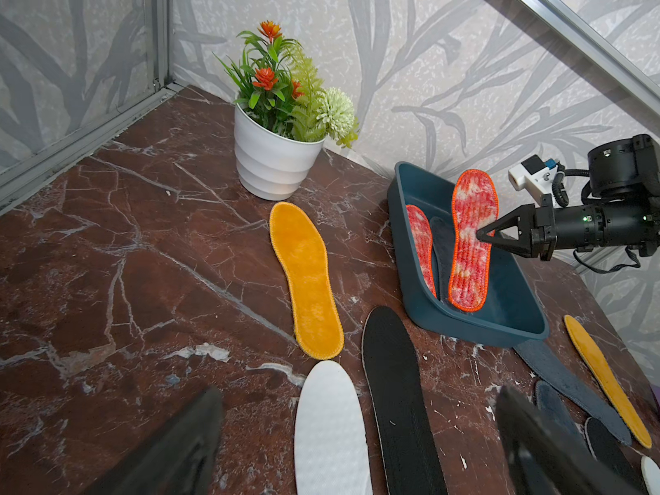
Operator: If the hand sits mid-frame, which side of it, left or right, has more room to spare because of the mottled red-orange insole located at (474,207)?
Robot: Left
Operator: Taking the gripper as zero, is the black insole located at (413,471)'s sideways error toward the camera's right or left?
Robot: Right
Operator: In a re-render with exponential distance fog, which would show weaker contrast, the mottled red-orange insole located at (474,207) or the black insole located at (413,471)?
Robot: The mottled red-orange insole
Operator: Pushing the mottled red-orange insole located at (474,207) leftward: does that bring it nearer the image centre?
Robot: Yes
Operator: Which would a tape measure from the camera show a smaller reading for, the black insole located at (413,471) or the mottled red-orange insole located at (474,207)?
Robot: The black insole
